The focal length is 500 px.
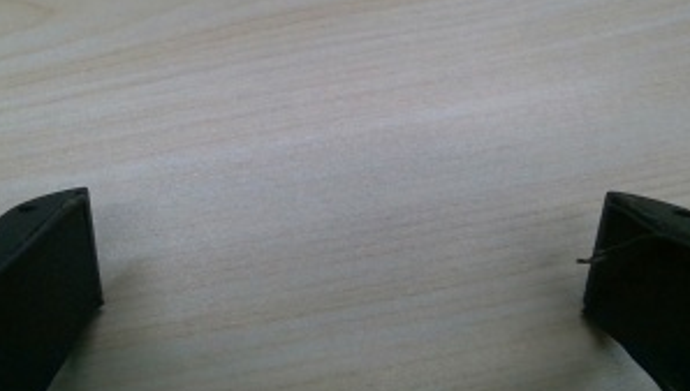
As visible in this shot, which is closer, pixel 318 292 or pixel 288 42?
pixel 318 292

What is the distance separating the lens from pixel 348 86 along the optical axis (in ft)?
0.414

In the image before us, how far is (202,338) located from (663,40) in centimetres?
13.7

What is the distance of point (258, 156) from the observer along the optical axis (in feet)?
0.381

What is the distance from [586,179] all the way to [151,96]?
0.105m

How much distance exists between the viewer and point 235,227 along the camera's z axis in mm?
108

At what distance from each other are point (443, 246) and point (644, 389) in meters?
0.042

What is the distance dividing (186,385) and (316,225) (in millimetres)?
41

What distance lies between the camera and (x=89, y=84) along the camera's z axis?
120 millimetres

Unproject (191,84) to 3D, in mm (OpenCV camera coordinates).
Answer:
(-39, -28, 123)

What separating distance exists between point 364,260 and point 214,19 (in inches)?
3.00

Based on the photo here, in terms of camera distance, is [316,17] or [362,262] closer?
[362,262]

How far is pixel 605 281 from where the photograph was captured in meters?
0.089

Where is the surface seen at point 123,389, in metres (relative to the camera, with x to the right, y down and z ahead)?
(-0.042, 0.037, 0.093)

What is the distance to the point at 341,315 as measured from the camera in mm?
103

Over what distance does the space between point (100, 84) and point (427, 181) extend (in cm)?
8.4

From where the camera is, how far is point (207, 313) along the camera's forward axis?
10.0 cm

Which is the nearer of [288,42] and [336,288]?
[336,288]

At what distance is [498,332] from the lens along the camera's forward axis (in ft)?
0.342

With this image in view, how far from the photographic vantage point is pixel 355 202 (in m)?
0.113

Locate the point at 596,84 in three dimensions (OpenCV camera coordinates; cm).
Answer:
(6.3, -2.8, 13.2)
